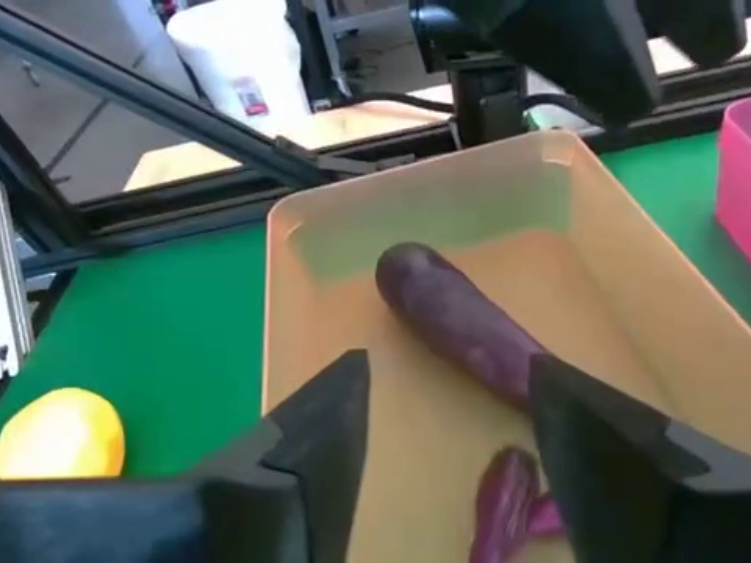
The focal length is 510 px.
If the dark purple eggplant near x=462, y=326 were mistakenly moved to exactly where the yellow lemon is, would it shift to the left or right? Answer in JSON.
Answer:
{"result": "left"}
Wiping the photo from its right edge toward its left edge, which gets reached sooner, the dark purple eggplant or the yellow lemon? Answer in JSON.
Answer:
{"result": "the dark purple eggplant"}
